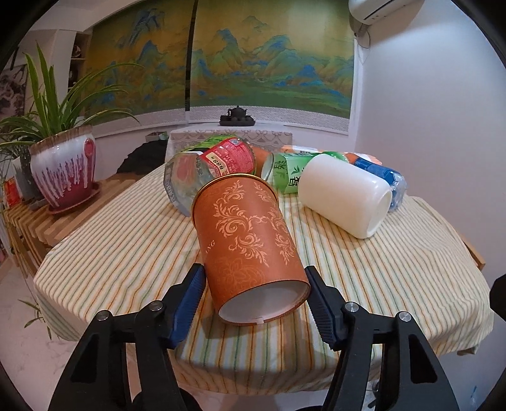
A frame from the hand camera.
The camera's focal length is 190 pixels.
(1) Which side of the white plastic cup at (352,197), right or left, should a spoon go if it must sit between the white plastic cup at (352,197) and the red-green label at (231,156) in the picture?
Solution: left
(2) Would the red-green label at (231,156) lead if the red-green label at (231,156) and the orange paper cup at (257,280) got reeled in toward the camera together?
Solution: no
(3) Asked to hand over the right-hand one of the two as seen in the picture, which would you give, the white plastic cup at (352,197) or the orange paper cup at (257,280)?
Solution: the white plastic cup
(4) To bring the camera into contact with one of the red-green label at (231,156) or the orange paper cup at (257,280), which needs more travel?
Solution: the red-green label
